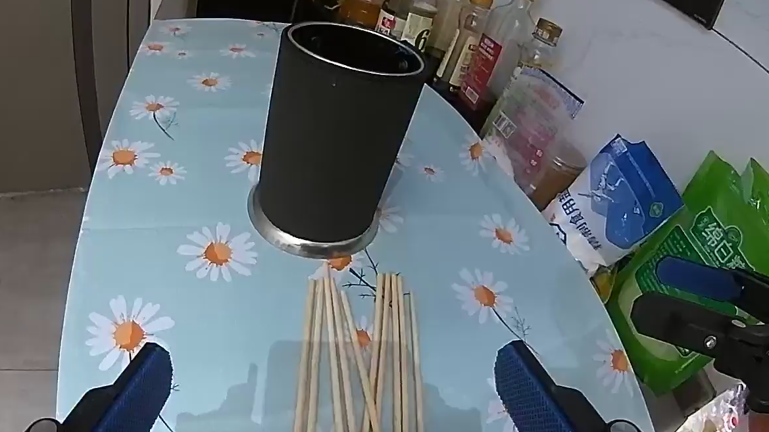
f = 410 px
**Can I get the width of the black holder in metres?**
0.099m

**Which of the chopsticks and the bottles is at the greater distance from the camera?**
the bottles

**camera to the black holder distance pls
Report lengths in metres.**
0.260m

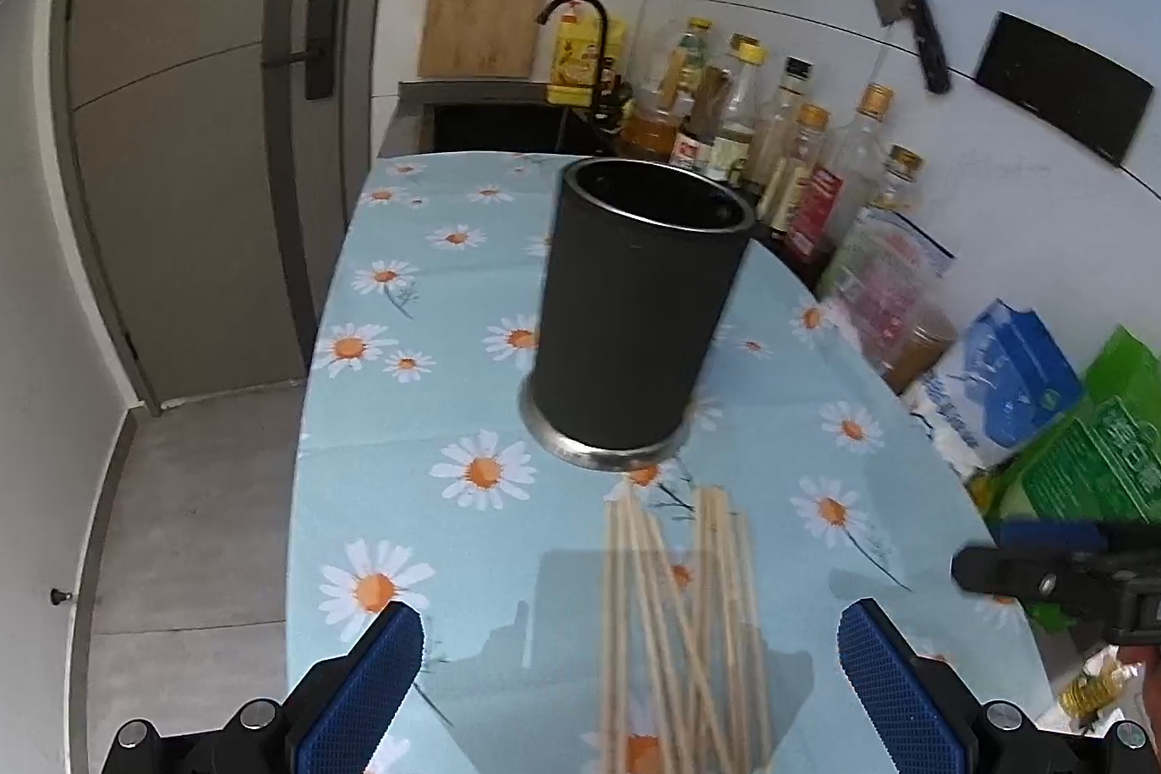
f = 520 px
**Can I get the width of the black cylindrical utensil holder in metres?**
0.097m

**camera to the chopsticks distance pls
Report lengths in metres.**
0.256m

